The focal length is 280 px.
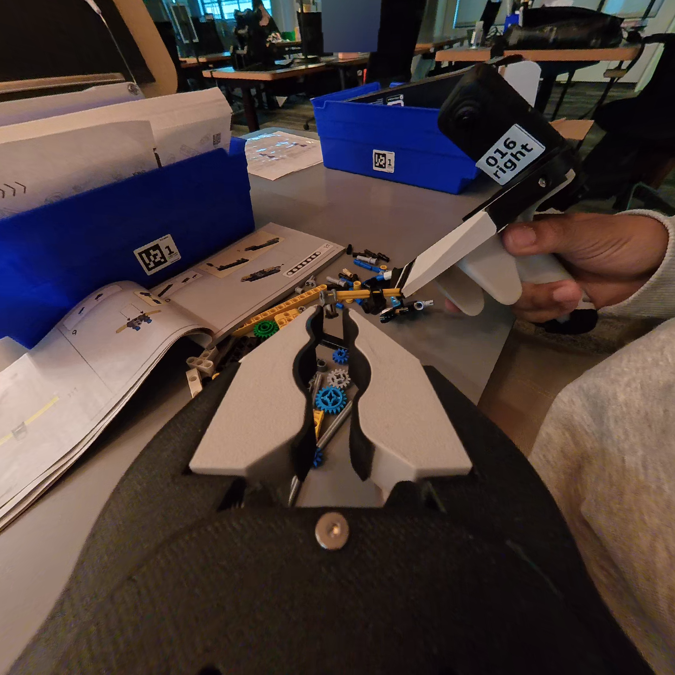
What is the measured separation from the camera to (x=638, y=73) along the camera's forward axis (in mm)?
3766

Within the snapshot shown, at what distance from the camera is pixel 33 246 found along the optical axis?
0.213 meters

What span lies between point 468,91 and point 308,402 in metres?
0.248

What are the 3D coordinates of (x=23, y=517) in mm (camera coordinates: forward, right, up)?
(162, -180, -103)

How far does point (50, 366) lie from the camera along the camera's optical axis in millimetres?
224

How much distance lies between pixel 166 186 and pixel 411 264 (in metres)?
0.248

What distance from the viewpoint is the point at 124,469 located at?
0.178m

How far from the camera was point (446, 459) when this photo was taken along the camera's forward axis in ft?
0.217

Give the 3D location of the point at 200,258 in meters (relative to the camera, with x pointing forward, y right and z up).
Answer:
(0.338, -0.164, 0.094)

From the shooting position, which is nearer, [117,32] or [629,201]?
[117,32]

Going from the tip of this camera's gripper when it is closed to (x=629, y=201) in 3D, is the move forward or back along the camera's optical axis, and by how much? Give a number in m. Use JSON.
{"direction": "forward", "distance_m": 1.459}

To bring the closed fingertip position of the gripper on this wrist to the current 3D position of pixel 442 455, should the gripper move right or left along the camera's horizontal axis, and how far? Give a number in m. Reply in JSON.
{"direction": "right", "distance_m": 0.025}

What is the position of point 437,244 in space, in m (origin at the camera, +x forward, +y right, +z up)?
(0.169, 0.060, 0.055)

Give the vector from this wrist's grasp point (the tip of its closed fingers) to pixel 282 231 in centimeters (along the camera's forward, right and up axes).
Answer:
(21.8, -7.2, 12.4)

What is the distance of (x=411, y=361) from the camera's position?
0.319ft

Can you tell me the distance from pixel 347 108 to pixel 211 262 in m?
0.333

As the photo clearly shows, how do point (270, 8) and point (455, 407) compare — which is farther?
point (270, 8)

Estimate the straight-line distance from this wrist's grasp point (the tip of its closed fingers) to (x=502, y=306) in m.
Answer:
0.190

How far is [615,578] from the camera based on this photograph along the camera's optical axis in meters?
0.124

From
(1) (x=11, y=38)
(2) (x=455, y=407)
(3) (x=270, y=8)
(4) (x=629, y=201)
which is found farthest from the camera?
(3) (x=270, y=8)

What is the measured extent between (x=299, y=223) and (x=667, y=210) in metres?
2.316

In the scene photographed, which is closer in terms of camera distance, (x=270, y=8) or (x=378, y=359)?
(x=378, y=359)

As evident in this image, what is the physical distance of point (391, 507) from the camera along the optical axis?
2.24 inches

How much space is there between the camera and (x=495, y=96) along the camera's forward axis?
7.76 inches

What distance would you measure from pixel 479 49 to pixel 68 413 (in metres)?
1.948

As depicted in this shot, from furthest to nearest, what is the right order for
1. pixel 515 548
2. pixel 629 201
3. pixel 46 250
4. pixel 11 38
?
pixel 629 201 > pixel 11 38 > pixel 46 250 > pixel 515 548

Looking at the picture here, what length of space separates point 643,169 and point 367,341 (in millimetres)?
2390
